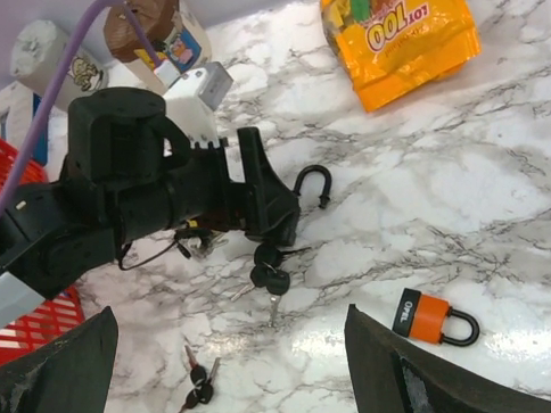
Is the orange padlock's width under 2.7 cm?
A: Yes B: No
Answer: B
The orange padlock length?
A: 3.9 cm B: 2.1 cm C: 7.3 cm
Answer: C
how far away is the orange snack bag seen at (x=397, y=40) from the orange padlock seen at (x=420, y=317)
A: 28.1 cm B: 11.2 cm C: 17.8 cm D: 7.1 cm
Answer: A
